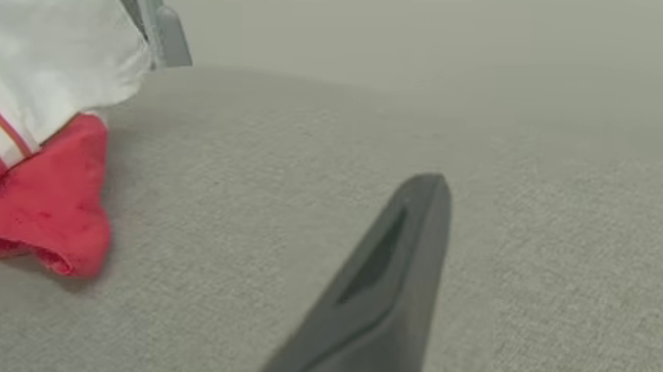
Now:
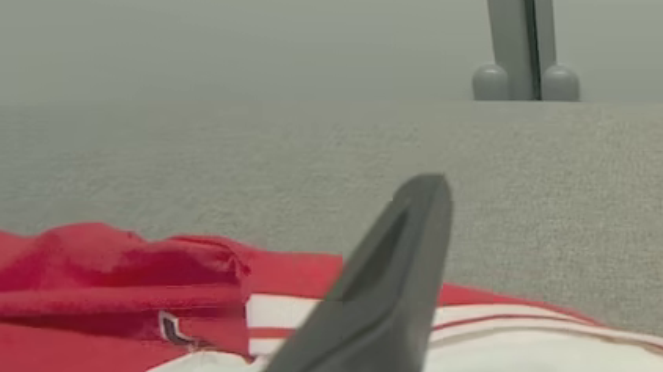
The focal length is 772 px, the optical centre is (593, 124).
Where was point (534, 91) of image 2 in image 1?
out of view
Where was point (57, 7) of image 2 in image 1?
[454, 2]
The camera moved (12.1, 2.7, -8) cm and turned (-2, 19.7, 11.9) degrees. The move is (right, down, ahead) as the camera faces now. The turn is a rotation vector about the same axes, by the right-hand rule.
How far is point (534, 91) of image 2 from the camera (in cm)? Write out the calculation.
Same point in image 1: out of view, so can't triangulate
Depth ≈ 83.5 cm
